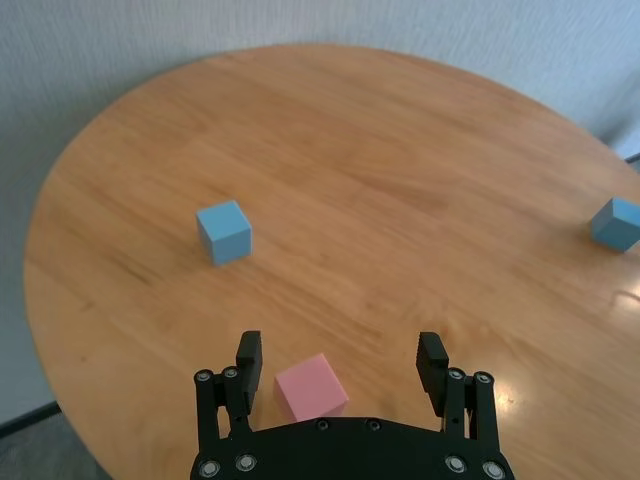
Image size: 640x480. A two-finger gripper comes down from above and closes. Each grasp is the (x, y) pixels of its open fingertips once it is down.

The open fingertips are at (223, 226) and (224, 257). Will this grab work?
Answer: No

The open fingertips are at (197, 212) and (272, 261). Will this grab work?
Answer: Yes

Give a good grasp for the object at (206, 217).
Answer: [[189, 253], [257, 229]]

